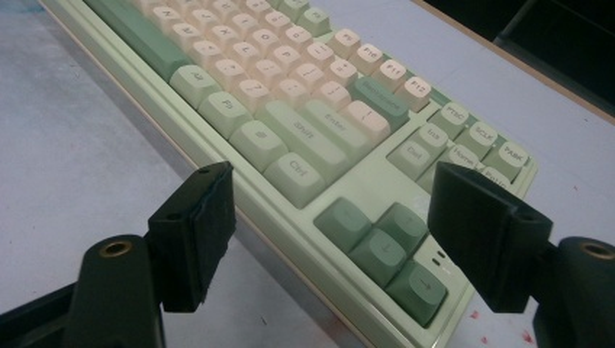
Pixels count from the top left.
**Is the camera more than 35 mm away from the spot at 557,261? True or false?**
true

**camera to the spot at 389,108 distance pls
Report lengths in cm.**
About 17.4 cm.

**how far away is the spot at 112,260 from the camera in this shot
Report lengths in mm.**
Maybe 62 mm.

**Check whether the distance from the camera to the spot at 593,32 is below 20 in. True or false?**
false

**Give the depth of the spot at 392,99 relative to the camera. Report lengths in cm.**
It's 17.8 cm away.

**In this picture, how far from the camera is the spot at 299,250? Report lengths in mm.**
I'd estimate 125 mm.

